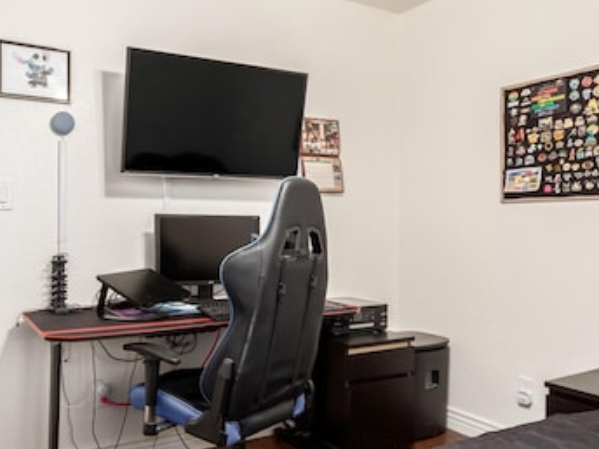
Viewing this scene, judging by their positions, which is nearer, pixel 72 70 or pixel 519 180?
pixel 72 70

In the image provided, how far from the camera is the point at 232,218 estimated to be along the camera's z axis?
2620mm

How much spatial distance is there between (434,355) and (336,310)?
0.71 m

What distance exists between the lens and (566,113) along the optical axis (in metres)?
2.68

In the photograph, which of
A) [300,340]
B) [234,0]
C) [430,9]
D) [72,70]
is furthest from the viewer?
[430,9]

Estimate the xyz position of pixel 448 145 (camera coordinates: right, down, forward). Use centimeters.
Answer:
(79, -43, 319)

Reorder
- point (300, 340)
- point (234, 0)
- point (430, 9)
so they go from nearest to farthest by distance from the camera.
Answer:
point (300, 340), point (234, 0), point (430, 9)

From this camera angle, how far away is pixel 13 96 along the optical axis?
6.98ft

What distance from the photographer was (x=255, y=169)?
108 inches

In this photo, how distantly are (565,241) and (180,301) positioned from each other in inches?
69.0

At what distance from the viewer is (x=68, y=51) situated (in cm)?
228

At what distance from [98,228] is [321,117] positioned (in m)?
1.42

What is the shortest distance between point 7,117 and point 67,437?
1.45 meters

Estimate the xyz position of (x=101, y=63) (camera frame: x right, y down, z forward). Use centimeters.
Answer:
(-91, -74, 238)

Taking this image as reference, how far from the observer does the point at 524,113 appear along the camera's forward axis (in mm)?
2832

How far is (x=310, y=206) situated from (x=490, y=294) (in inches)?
59.5

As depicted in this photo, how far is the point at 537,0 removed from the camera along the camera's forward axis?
282 cm

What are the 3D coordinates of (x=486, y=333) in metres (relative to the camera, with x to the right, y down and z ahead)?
(0.93, 0.56, 2.99)

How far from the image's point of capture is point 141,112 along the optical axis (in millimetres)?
2328

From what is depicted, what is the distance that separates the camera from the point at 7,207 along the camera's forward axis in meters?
2.12

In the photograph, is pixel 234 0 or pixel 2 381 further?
pixel 234 0

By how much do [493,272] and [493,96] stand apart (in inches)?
35.2

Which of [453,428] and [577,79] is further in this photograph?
[453,428]
